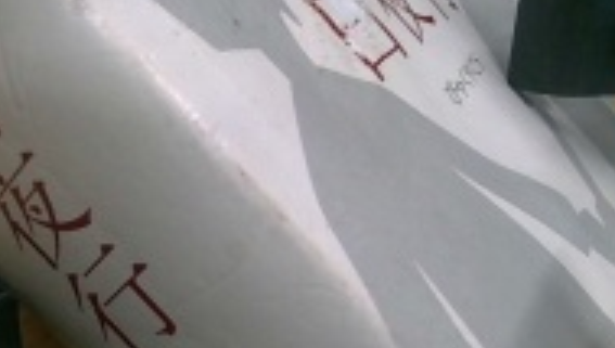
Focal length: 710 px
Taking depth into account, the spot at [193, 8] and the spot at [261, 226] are 2.6 cm apart.
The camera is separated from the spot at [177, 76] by 6.7 cm.
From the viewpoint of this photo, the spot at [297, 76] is 8.3 cm away.
